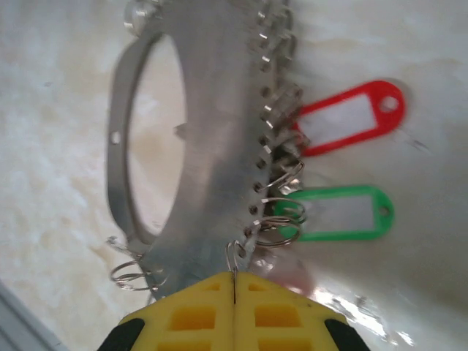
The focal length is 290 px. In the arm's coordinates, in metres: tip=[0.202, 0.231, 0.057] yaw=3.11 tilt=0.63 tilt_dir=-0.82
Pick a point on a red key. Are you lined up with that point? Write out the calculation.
Red key: at (352, 118)
Where the gripper would land, going straight down: (281, 251)
Error right in the picture ≈ 0.031 m
Error up in the picture ≈ 0.060 m
Picture right, in the arm's axes = (cos(yaw), sin(yaw)) = (cos(3.11), sin(3.11)) = (-1.000, 0.032)
Picture up, in the arm's axes = (-sin(yaw), cos(yaw)) = (-0.032, -1.000)
Move = error right * picture right + error up * picture up = 0.031 * (-1.000, 0.032) + 0.060 * (-0.032, -1.000) = (-0.033, -0.059) m
Target = tip + move = (0.202, 0.231) + (-0.033, -0.059) = (0.169, 0.172) m
Length of the move = sqrt((-0.033)^2 + (-0.059)^2) = 0.068 m
Lined up (within 0.02 m)? 0.068 >= 0.02, so no
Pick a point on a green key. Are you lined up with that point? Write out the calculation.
Green key: at (336, 215)
Where the gripper would land, going straight down: (281, 251)
Error right in the picture ≈ 0.025 m
Error up in the picture ≈ 0.019 m
Picture right, in the arm's axes = (cos(yaw), sin(yaw)) = (cos(3.11), sin(3.11)) = (-1.000, 0.032)
Picture up, in the arm's axes = (-sin(yaw), cos(yaw)) = (-0.032, -1.000)
Move = error right * picture right + error up * picture up = 0.025 * (-1.000, 0.032) + 0.019 * (-0.032, -1.000) = (-0.026, -0.018) m
Target = tip + move = (0.202, 0.231) + (-0.026, -0.018) = (0.176, 0.213) m
Length of the move = sqrt((-0.026)^2 + (-0.018)^2) = 0.032 m
Lined up (within 0.02 m)? 0.032 >= 0.02, so no
